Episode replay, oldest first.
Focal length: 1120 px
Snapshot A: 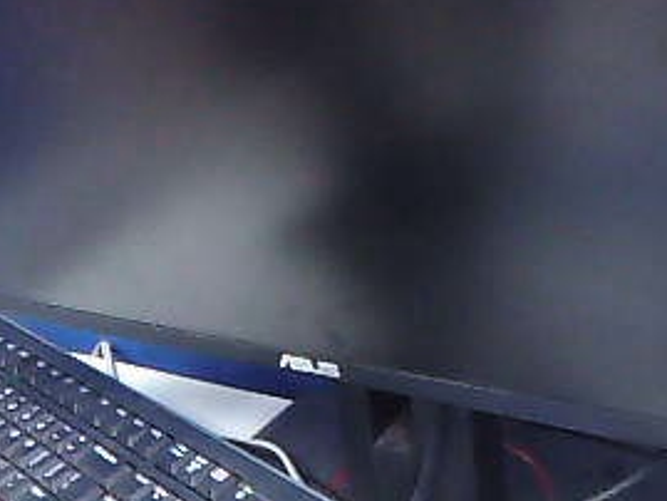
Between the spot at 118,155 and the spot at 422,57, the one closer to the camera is the spot at 422,57.
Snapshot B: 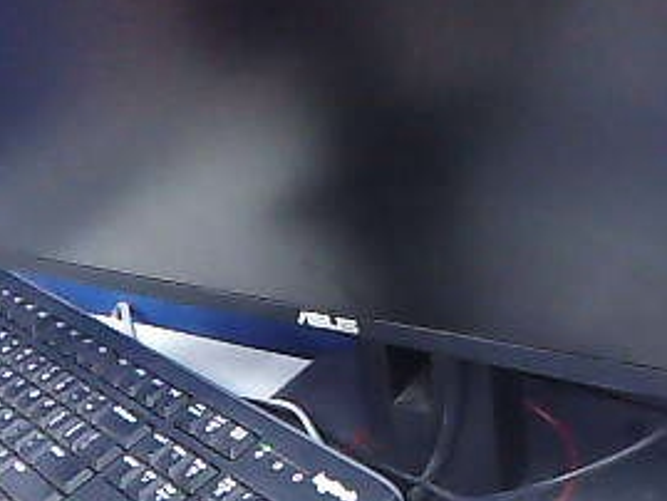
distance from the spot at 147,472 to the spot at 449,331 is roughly 22 cm
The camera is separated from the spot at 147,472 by 56 cm.
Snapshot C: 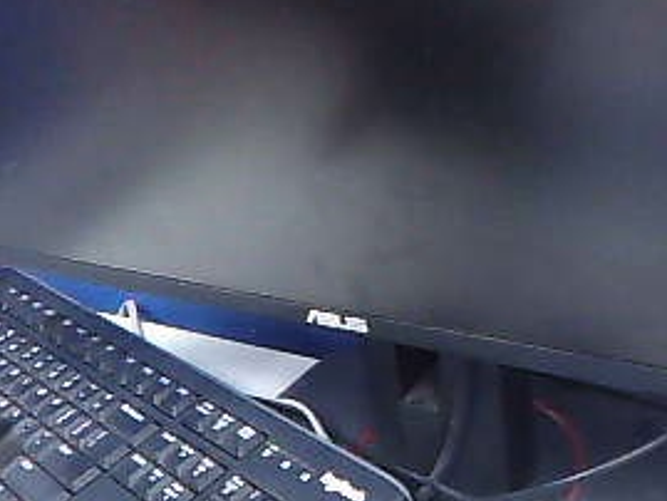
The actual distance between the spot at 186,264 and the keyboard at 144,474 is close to 13 cm.
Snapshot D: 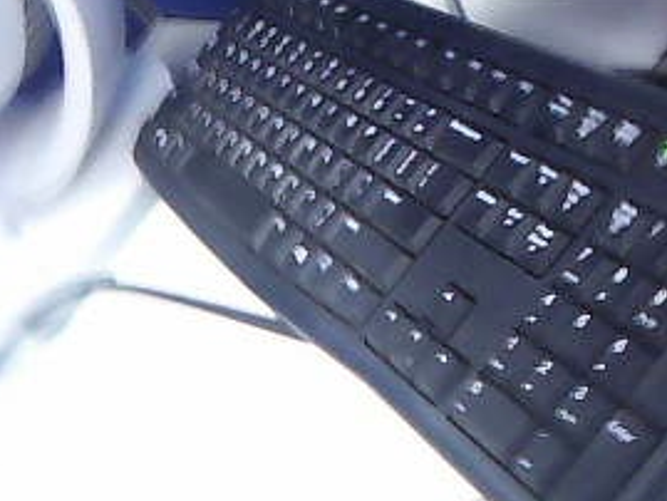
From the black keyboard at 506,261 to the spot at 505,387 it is 5 cm.
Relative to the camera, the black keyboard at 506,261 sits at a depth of 41 cm.
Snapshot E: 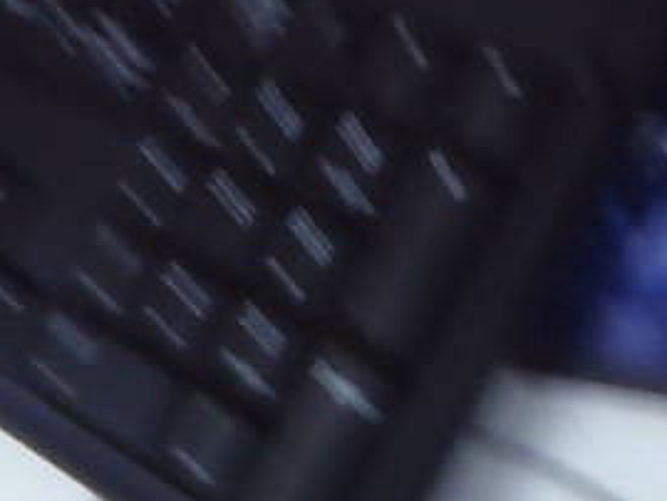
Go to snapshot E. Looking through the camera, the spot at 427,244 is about 19 cm away.
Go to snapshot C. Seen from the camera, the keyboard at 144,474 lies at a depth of 56 cm.
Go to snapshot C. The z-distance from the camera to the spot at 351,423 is 59 cm.
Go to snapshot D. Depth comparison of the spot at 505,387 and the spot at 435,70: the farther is the spot at 435,70.
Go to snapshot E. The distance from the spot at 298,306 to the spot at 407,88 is 4 cm.
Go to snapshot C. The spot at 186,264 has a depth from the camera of 48 cm.
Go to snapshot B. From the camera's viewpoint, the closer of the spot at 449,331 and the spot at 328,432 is the spot at 449,331.
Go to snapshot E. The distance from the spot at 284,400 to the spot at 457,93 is 6 cm.
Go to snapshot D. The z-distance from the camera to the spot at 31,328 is 71 cm.
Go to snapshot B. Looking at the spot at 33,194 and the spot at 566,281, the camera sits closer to the spot at 566,281.
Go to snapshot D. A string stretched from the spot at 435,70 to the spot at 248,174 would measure 11 cm.
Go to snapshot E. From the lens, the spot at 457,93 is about 20 cm away.
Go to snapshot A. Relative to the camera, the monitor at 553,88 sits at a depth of 32 cm.
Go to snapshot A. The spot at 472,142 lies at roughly 34 cm from the camera.
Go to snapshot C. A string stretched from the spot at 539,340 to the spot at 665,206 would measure 8 cm.
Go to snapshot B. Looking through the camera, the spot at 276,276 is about 45 cm away.
